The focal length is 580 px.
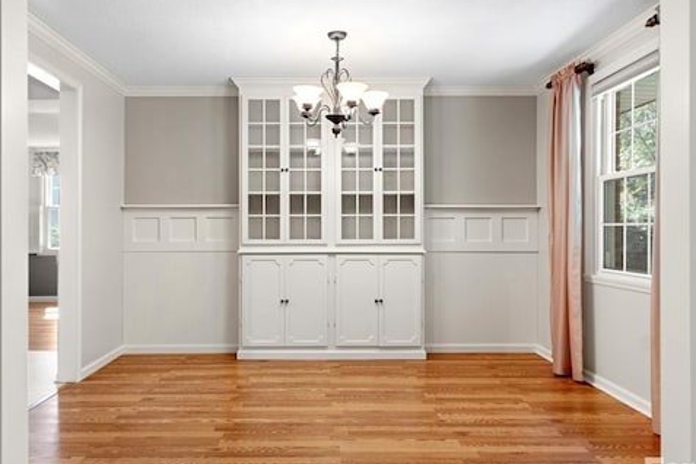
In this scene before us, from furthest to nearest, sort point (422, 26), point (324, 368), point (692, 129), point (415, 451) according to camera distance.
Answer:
point (324, 368) > point (422, 26) > point (415, 451) > point (692, 129)

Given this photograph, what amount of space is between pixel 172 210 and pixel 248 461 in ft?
10.3

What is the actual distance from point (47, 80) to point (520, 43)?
3352mm

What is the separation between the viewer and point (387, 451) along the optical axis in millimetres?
2979

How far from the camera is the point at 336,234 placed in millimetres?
5210

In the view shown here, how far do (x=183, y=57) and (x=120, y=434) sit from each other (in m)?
2.77

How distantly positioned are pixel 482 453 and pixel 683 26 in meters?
2.15

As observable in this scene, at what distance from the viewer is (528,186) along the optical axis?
18.2 ft

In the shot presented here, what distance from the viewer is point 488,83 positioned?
5340 millimetres

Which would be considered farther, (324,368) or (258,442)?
(324,368)

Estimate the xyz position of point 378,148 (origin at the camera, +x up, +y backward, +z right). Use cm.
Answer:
(76, -526, 28)

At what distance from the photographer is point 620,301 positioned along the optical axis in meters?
4.06

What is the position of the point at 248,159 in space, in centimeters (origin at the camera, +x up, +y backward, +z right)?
(66, -523, -91)

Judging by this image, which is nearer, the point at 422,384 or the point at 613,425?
the point at 613,425

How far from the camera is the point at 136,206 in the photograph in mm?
5356

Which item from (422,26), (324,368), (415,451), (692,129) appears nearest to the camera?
(692,129)

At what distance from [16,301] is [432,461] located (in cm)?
204

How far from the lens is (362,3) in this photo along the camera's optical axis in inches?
134

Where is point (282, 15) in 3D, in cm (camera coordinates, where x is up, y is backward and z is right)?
(135, -358, -41)

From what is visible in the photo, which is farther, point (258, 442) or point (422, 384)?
point (422, 384)

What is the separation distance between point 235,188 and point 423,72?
2.03 m

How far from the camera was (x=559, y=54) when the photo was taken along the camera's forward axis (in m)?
4.50

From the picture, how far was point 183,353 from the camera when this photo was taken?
17.6 ft
